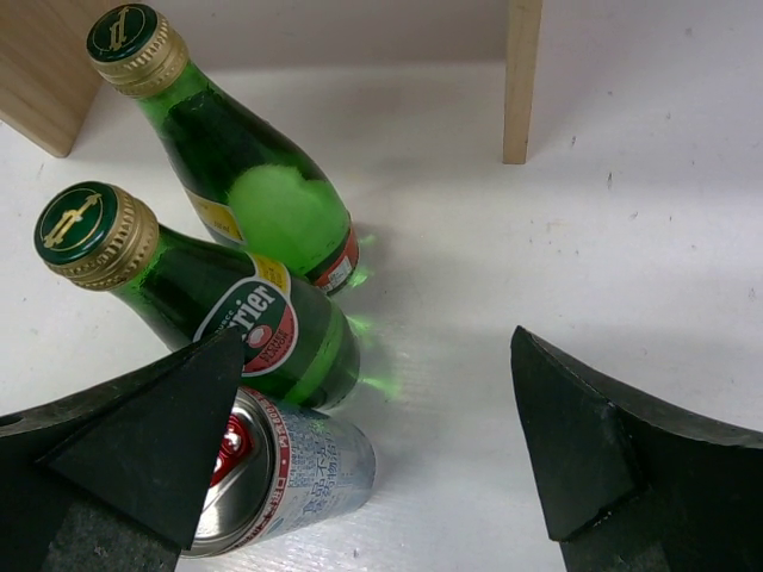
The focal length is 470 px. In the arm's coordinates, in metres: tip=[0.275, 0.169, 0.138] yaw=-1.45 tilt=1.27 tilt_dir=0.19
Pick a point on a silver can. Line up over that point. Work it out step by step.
Silver can: pixel (292, 471)
Going straight down, the gripper lands at: (436, 401)
Error right in the picture ≈ -0.030 m
Error up in the picture ≈ -0.039 m
Picture right, in the arm's axes = (cos(yaw), sin(yaw)) = (cos(-1.45), sin(-1.45)) = (0.121, -0.993)
Picture up, in the arm's axes = (-sin(yaw), cos(yaw)) = (0.993, 0.121)
Move = error right * picture right + error up * picture up = -0.030 * (0.121, -0.993) + (-0.039) * (0.993, 0.121) = (-0.042, 0.025) m
Target = tip + move = (0.275, 0.169) + (-0.042, 0.025) = (0.233, 0.194) m
Distance to move = sqrt((-0.042)^2 + 0.025^2) = 0.049 m
Lined up to begin with (within 0.02 m)? 0.049 >= 0.02, so no
